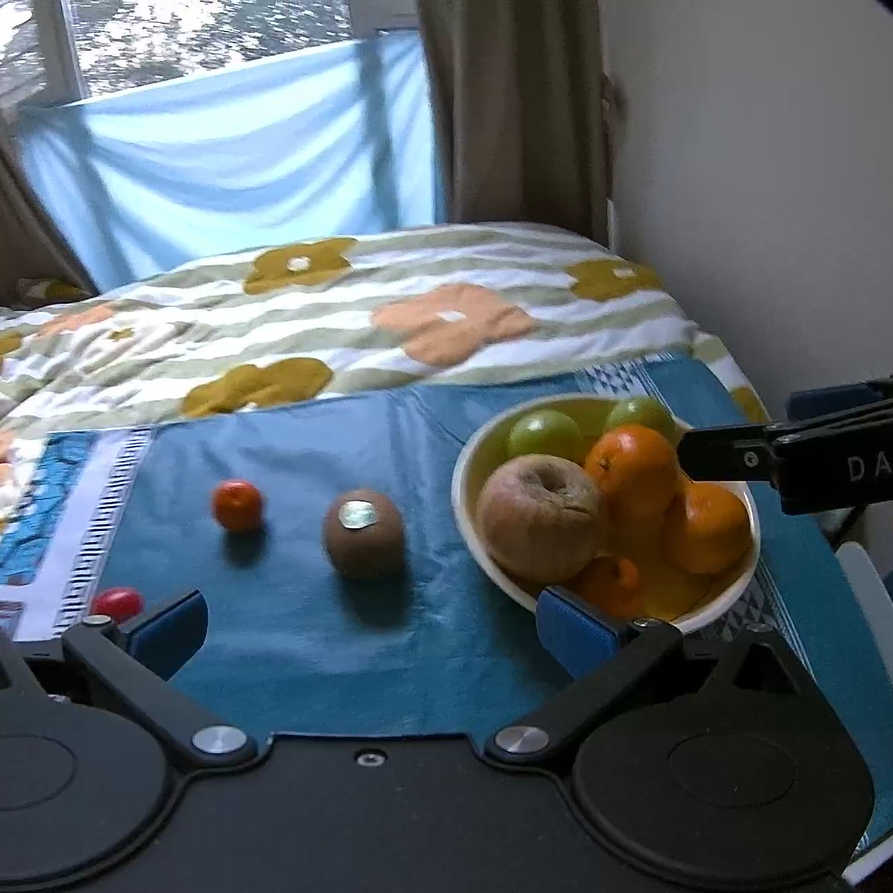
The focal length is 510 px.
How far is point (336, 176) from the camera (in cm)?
139.4
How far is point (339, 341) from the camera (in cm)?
87.4
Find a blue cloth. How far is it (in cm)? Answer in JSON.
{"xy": [309, 143], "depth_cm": 131.3}
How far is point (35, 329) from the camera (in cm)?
109.8
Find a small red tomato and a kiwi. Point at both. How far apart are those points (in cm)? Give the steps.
Small red tomato: at (236, 500), depth: about 33.0 cm
Kiwi: at (363, 538), depth: about 28.8 cm
Difference in the image plane: about 8.6 cm
Depth difference = 33.0 - 28.8 = 4.2 cm
Straight-line distance = sqrt(difference in the image plane^2 + depth difference^2) = sqrt(8.6^2 + 4.2^2) = 9.6 cm
